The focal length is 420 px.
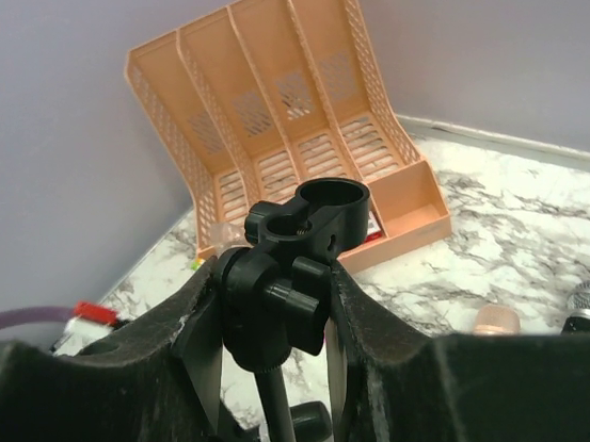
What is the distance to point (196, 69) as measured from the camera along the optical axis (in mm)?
609

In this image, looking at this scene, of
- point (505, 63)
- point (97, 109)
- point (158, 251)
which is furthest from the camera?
point (158, 251)

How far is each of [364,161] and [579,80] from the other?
31.2 centimetres

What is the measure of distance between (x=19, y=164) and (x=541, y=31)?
0.705 meters

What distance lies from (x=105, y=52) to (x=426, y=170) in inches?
19.67

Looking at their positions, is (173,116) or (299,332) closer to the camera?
(299,332)

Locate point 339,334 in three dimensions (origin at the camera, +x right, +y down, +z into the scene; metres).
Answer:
(0.011, 0.027, 0.099)

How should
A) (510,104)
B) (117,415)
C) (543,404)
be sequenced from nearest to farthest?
(543,404), (117,415), (510,104)

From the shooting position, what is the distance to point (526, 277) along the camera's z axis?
0.482 metres

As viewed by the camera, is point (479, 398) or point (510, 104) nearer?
point (479, 398)

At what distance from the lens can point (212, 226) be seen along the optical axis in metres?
0.485

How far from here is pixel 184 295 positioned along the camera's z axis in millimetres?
107

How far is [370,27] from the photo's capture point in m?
0.640

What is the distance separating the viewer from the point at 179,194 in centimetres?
80.1

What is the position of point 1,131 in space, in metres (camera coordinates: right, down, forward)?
(-0.396, -0.121, 0.560)

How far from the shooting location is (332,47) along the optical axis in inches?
26.15

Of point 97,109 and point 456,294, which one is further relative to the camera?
point 97,109

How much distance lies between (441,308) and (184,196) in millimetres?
521

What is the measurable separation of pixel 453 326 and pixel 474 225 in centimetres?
14.7

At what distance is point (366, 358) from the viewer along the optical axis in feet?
0.217

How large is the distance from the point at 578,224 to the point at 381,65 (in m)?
0.380

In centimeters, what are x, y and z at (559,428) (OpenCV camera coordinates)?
(1.9, 1.5, 3.0)

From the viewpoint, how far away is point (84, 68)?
60.8 cm
